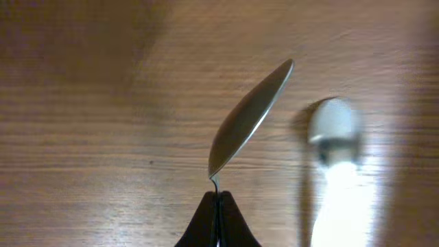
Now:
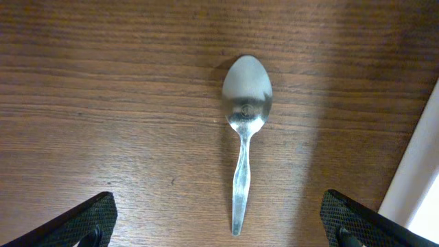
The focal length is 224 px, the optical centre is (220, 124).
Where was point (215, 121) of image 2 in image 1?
[294, 164]
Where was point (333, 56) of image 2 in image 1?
[419, 96]
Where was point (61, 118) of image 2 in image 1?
[131, 167]
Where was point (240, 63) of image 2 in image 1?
[326, 106]
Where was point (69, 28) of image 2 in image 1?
[153, 77]
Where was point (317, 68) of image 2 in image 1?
[402, 108]
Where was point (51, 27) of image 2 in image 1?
[135, 76]
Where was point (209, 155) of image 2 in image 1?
[286, 199]
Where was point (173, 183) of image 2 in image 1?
hidden
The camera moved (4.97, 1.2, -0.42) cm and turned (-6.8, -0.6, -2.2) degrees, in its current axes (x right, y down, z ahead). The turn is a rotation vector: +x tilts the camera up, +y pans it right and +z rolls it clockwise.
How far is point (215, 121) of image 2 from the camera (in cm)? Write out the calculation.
In image 1: (294, 164)
Lens distortion: small
With the camera's turn undone = (294, 164) rotated by (6.8, 0.6, 2.2) degrees = (294, 140)
Shift in x = 294 - 215 = 79 px
Pixels from centre = 294 - 220 = 74 px
Depth = (focal length * move right - pixels from centre * move ahead) / shift = (224 * 4.97 - 74 * (-0.42)) / 79 = (1113.28 - (-31.08)) / 79 = 1144.36 / 79 = 14.5 cm
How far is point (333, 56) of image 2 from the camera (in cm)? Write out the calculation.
In image 1: (419, 96)
Lens distortion: small
With the camera's turn undone = (419, 96) rotated by (6.8, 0.6, 2.2) degrees = (429, 76)
Shift in x = 429 - 333 = 96 px
Pixels from centre = 429 - 220 = 209 px
Depth = (focal length * move right - pixels from centre * move ahead) / shift = (224 * 4.97 - 209 * (-0.42)) / 96 = (1113.28 - (-87.78)) / 96 = 1201.06 / 96 = 12.5 cm
